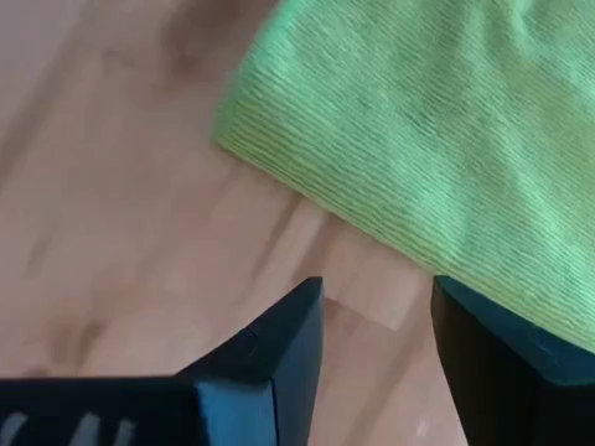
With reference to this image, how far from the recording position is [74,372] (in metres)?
0.130

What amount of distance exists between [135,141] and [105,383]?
10.6 cm

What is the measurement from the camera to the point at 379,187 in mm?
139

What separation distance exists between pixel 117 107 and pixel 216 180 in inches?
1.44

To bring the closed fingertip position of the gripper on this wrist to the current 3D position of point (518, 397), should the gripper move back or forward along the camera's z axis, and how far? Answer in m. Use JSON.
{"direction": "back", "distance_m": 0.047}

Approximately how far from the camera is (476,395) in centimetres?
7.5

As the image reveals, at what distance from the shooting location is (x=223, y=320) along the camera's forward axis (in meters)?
0.134

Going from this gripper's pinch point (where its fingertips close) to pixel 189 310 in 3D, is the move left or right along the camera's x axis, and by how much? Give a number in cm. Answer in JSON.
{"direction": "left", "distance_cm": 5.7}

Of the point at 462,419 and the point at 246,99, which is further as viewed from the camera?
the point at 246,99

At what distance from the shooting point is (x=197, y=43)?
13.2cm

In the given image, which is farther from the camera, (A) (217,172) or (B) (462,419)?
(A) (217,172)

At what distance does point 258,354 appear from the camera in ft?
0.211

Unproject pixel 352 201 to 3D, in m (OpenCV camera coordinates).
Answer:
(0.019, -0.008, 0.138)

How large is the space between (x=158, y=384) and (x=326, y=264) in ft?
0.342

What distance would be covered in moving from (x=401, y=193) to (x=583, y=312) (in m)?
0.092

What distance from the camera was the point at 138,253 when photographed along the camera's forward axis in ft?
0.430

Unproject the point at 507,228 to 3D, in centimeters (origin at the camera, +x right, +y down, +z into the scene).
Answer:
(8.1, 0.2, 14.6)

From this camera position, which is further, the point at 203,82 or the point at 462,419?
the point at 203,82

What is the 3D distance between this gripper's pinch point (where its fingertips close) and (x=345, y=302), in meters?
0.034

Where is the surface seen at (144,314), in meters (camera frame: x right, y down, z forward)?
(-0.047, 0.029, 0.132)

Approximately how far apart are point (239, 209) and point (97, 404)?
100 mm

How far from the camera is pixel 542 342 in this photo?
0.210ft

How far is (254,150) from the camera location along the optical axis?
0.434 ft

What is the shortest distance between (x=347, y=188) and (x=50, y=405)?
0.112 m

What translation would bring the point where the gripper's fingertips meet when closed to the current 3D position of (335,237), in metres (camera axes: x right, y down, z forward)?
(-0.010, -0.014, 0.031)
